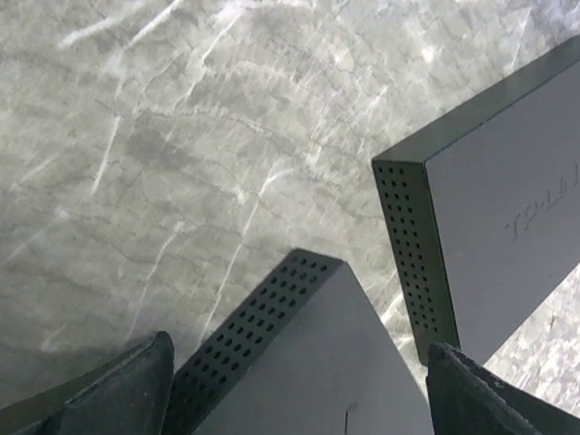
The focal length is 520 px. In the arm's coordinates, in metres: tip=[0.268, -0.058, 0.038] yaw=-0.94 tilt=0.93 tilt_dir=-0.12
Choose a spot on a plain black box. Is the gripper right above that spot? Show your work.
Plain black box: at (506, 188)
Going straight down, the gripper lands at: (293, 348)
Offset right in the picture ≈ 0.106 m
Offset up in the picture ≈ 0.043 m
Picture right, in the arm's axes = (cos(yaw), sin(yaw)) = (cos(-0.94), sin(-0.94)) = (0.590, -0.808)
Picture up, in the arm's axes = (-sin(yaw), cos(yaw)) = (0.808, 0.590)
Move = offset right · picture right + offset up · picture up = 0.106 · (0.590, -0.808) + 0.043 · (0.808, 0.590) = (0.097, -0.060) m
Target = tip + move = (0.268, -0.058) + (0.097, -0.060) = (0.365, -0.118) m
Distance to move = √(0.097² + (-0.060)²) = 0.114 m
Lined up (within 0.02 m)? 0.114 ≥ 0.02, so no
